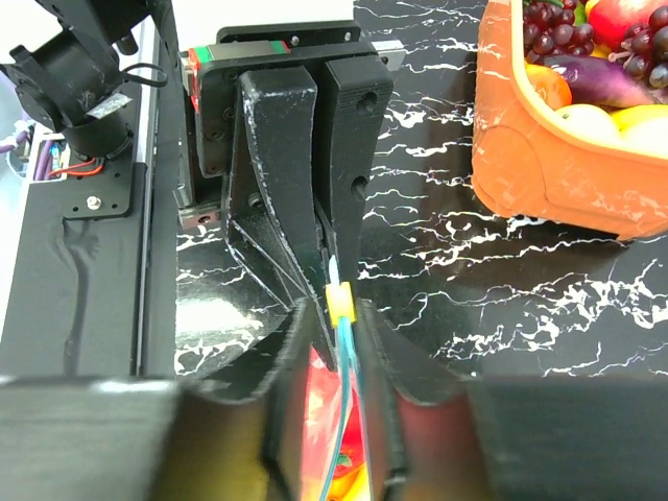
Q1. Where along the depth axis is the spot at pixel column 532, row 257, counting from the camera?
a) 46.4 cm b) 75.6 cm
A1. a)

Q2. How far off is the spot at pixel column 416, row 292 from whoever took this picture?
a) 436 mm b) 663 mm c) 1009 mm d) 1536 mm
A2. a)

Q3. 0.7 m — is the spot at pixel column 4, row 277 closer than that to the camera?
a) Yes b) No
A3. a)

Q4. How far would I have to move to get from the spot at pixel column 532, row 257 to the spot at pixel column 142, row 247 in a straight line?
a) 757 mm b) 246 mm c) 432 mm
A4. c)

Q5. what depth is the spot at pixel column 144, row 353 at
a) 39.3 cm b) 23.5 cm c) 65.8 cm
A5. a)

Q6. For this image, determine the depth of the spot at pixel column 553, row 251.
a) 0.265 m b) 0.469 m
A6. b)

